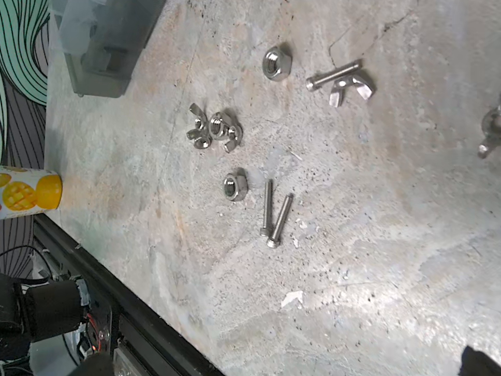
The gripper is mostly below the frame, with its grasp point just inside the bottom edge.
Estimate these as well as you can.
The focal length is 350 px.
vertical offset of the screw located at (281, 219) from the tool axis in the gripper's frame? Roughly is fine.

You'd move 4 centimetres down.

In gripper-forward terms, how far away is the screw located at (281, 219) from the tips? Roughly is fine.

About 13 centimetres along the axis.

